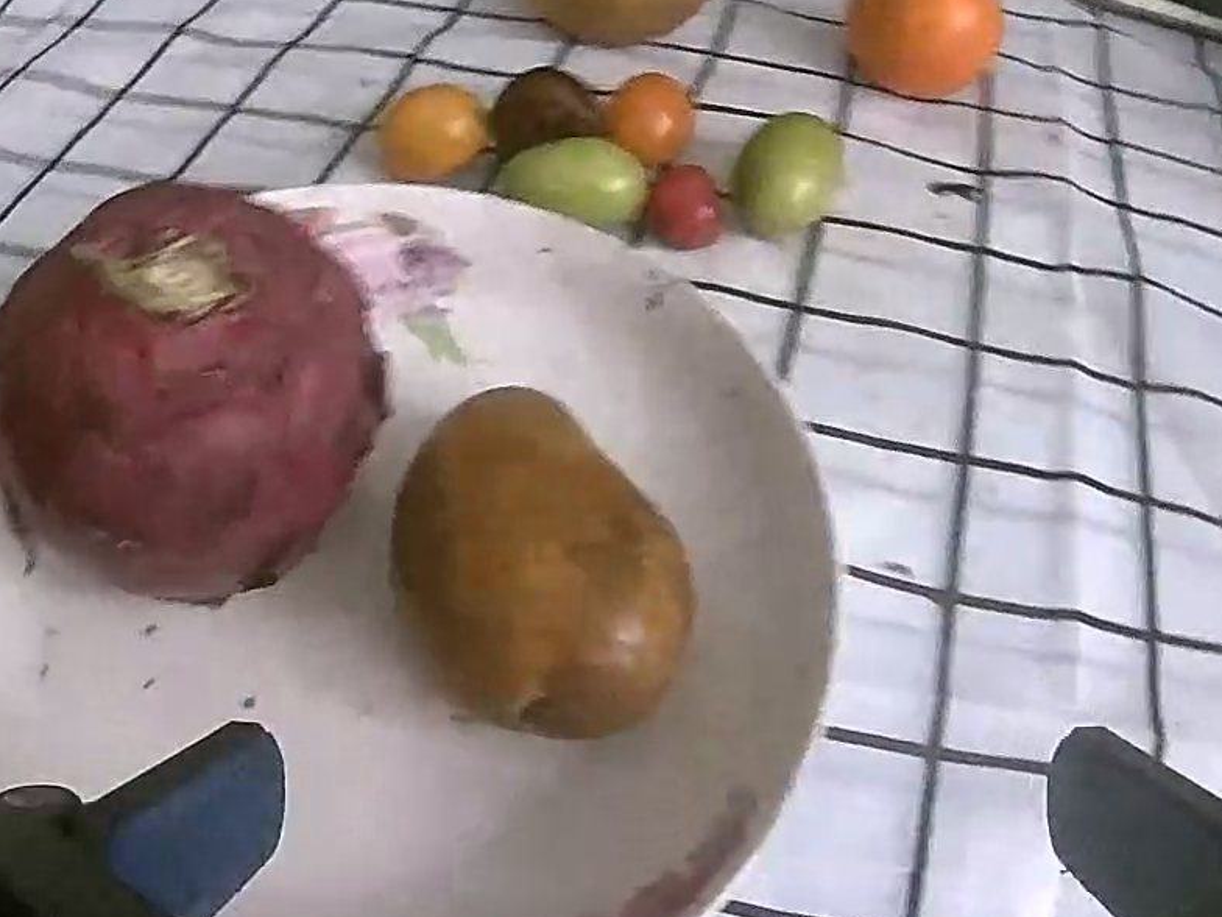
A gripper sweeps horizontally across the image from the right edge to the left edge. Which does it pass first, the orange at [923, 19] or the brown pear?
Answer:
The orange
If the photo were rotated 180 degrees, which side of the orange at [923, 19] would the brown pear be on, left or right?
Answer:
Right
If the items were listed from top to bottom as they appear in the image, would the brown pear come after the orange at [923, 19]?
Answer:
Yes
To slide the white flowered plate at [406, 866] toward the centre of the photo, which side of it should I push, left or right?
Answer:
Left
